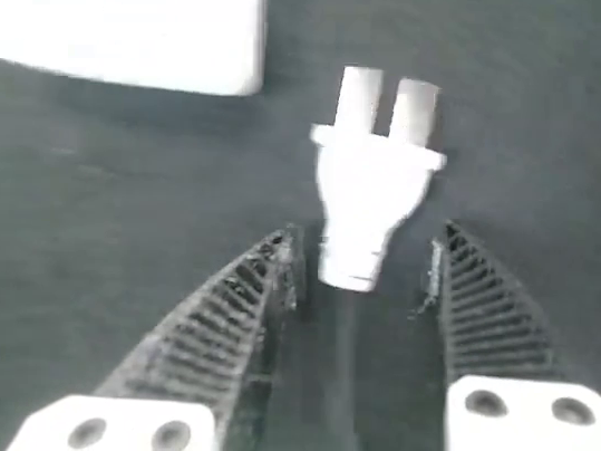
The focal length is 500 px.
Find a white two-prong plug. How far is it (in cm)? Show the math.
Pixel: (370, 184)
Opposite edges: (317, 148), (417, 205)
Apparent size = sqrt((417 - 317)**2 + (205 - 148)**2) = 115 px
True size ~ 3.0 cm
Depth = focal length * true size / apparent size = 500 * 3.0 / 115 = 13.0 cm
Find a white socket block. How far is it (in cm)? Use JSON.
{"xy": [132, 9], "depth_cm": 10.6}
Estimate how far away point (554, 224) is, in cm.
13.6
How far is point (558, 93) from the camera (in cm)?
13.4
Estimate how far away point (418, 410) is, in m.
0.136
